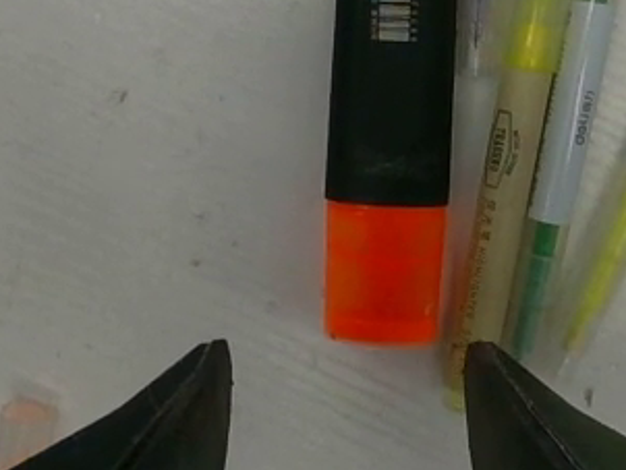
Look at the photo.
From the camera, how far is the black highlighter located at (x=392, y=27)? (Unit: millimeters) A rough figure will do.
168 mm
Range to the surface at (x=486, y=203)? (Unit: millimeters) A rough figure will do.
181 mm
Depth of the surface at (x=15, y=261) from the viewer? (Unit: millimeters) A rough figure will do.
208 mm
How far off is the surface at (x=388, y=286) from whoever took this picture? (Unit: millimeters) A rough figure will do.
180 mm
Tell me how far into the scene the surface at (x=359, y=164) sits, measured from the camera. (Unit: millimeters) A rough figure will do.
174 mm
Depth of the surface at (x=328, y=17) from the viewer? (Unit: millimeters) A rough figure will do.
184 mm
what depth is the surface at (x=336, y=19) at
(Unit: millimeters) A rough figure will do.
173 mm
